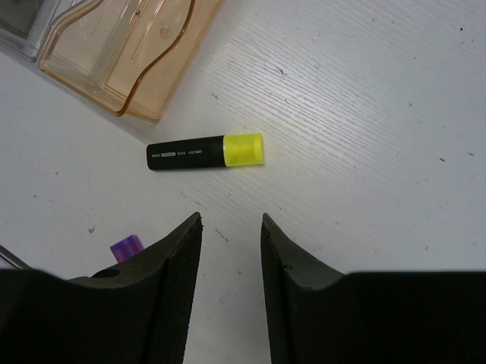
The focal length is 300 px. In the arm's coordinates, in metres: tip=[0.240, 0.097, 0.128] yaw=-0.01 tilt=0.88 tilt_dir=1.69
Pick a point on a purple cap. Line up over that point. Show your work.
Purple cap: at (129, 246)
Where the gripper would land: (256, 202)
Offset right in the image ≈ -0.118 m
Offset up in the image ≈ -0.043 m
Image right, in the arm's axes = (cos(yaw), sin(yaw)) = (cos(-0.01), sin(-0.01)) = (1.000, -0.010)
Image up, in the arm's axes = (-sin(yaw), cos(yaw)) = (0.010, 1.000)
Move = offset right * image right + offset up * image up = -0.118 * (1.000, -0.010) + (-0.043) * (0.010, 1.000) = (-0.118, -0.042) m
New position = tip + move = (0.240, 0.097) + (-0.118, -0.042) = (0.122, 0.055) m
Distance to move = sqrt((-0.118)^2 + (-0.042)^2) = 0.125 m
Lined up before moving (within 0.02 m)? 0.125 >= 0.02, so no
